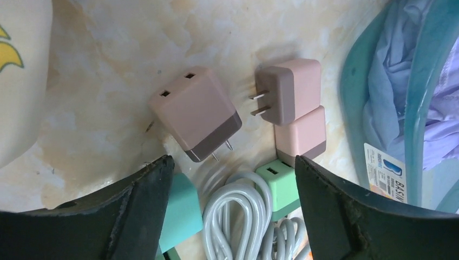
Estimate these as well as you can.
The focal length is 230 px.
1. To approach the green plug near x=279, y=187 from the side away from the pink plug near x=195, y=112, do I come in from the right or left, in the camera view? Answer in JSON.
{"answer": "right"}
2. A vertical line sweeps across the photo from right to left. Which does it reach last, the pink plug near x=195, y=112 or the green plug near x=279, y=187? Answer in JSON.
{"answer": "the pink plug"}
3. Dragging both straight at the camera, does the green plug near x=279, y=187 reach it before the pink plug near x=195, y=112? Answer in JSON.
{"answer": "no"}
